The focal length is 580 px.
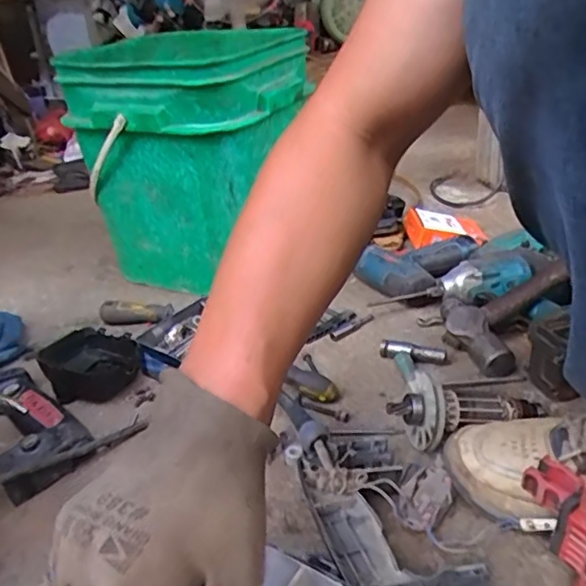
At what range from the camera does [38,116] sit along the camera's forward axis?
1665 mm

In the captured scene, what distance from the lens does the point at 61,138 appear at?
1.740m

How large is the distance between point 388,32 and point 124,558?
0.989 ft

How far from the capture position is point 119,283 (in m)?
0.928

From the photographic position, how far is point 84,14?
2.024 metres

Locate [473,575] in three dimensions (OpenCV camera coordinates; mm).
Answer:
(131, 206, 418)

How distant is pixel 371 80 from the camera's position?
344mm

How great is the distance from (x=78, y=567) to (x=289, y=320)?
151mm

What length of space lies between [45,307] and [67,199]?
1.820 feet

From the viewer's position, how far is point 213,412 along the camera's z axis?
26.6 centimetres

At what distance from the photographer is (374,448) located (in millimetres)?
547

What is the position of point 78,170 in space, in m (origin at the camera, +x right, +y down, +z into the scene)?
(-0.574, -0.328, 1.537)

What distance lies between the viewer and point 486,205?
109.9 centimetres

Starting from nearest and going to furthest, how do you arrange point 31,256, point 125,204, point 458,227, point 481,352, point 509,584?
point 509,584
point 481,352
point 125,204
point 458,227
point 31,256

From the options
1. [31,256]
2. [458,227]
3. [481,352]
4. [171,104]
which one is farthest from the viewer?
[31,256]

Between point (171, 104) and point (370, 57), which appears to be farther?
point (171, 104)

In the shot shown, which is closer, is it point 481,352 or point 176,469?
point 176,469

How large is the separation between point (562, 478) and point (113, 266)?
2.568ft

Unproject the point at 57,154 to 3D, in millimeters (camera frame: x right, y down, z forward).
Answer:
(-681, -399, 1661)

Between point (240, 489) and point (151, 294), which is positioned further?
point (151, 294)

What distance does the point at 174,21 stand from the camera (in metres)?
2.515

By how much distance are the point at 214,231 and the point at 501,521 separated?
512 mm

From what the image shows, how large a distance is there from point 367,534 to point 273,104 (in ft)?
1.844
